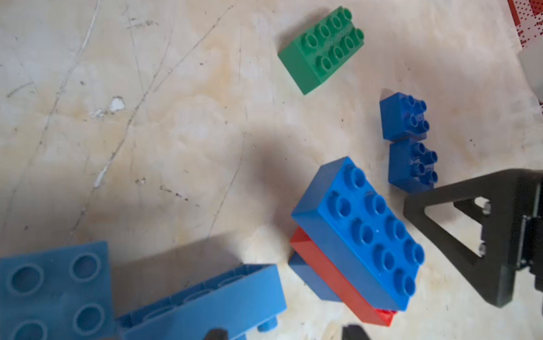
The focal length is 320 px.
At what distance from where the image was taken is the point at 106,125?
0.146 metres

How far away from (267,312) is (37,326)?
80mm

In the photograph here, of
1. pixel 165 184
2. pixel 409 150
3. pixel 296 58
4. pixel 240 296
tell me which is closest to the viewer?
pixel 240 296

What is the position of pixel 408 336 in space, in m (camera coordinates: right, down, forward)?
(0.097, 0.110, 0.224)

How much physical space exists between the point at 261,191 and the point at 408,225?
135mm

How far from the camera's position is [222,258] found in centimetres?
16.3

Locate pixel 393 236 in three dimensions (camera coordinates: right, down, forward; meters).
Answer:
(0.056, 0.028, 0.145)

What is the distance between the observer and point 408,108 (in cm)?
24.6

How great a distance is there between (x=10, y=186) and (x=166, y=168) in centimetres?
5.8

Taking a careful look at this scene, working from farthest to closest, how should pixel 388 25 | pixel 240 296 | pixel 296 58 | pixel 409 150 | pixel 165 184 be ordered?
pixel 388 25 → pixel 409 150 → pixel 296 58 → pixel 165 184 → pixel 240 296

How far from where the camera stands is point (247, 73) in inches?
7.64

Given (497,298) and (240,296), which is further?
(497,298)

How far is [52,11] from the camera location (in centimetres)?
14.3

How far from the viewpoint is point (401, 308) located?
0.461 ft

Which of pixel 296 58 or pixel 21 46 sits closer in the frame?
pixel 21 46

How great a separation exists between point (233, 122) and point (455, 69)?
0.981ft

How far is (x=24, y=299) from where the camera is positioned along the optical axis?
10.5 centimetres

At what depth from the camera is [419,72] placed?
12.16 inches

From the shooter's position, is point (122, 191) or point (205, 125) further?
point (205, 125)

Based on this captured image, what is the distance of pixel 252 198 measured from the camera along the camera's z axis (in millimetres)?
179

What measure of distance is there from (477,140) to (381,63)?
16.0 centimetres

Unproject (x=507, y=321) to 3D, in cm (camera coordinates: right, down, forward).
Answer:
(22.8, 13.6, 30.2)

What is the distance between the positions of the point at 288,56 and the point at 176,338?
161mm
